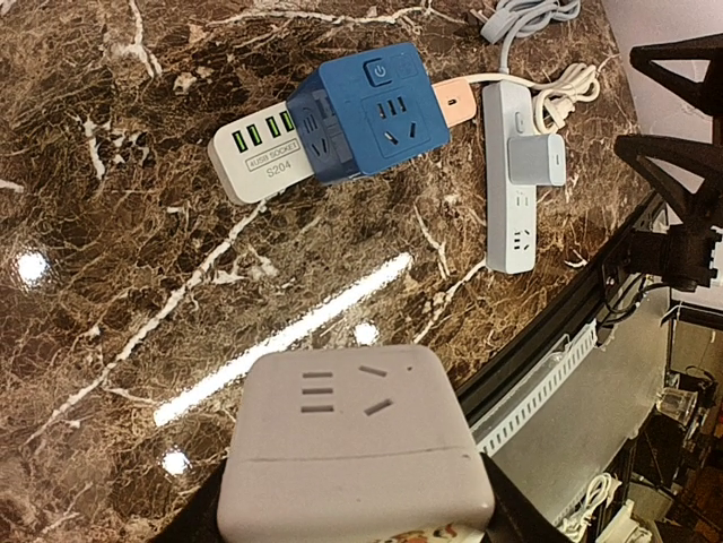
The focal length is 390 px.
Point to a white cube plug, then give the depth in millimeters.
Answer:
(353, 453), 72 millimeters

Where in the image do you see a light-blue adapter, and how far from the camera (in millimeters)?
(534, 158), 280 millimeters

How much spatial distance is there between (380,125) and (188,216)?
13.2 cm

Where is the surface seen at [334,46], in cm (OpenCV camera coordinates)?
(-1.3, -16.5, 25.1)

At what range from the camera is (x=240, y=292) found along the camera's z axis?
0.250m

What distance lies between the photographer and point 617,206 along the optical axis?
46.0cm

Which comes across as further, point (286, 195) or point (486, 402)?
point (486, 402)

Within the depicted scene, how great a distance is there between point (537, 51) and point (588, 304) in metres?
0.323

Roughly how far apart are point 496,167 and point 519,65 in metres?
0.133

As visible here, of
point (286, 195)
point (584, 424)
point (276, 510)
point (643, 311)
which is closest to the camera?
point (276, 510)

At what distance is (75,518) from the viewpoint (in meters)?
0.208

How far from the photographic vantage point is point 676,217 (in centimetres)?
56.2

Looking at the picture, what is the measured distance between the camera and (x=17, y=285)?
0.181 metres

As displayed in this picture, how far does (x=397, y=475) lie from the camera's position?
67 millimetres

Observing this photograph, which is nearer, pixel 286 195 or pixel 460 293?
pixel 286 195

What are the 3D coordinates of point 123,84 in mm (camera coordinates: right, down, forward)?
(-143, -118, 194)

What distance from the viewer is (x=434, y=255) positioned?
12.50 inches

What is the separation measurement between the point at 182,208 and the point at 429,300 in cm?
20.7

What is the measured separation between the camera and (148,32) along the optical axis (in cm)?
19.3
